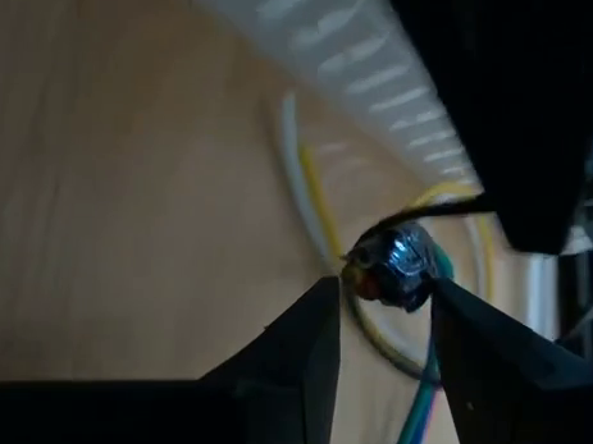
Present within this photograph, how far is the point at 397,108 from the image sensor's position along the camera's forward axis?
0.16 metres

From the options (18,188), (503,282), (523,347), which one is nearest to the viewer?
(523,347)

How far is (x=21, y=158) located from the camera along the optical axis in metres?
0.10

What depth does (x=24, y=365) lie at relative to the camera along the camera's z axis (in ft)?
0.31

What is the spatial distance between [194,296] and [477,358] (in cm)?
7.9

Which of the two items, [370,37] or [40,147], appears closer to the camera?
[40,147]

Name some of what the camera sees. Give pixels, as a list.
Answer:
- gathered cables [392,268]
- strap [442,205]

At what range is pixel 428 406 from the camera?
0.626 ft

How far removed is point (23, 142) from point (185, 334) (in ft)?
0.20

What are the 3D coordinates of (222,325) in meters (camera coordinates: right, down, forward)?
(-0.021, 0.031, 0.126)

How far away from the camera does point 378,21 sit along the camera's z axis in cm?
11.9

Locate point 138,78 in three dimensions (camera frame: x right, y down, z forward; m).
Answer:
(-0.043, -0.039, 0.119)

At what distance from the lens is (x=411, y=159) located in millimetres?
197

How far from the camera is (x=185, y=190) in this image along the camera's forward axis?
124 millimetres

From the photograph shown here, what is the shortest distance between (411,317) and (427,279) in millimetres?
96

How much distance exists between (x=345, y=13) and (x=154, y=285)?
0.09 meters

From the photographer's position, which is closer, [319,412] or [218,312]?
[319,412]

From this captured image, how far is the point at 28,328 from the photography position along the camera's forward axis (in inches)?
3.73
